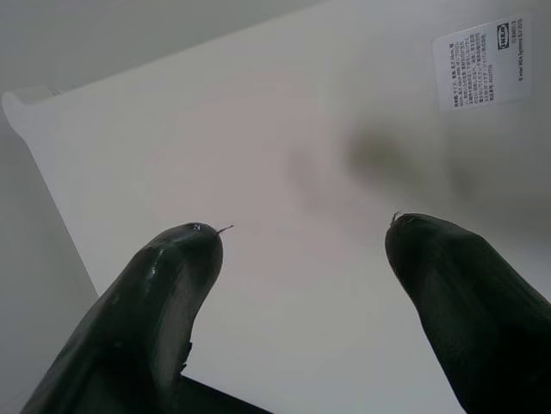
Seen from the camera, pixel 141,304 lies at a depth of 6.3 centimetres.
The camera depth at pixel 424,291 is 8.2 centimetres.
Pixel 478,64 has a depth from the camera of 15.5 centimetres.
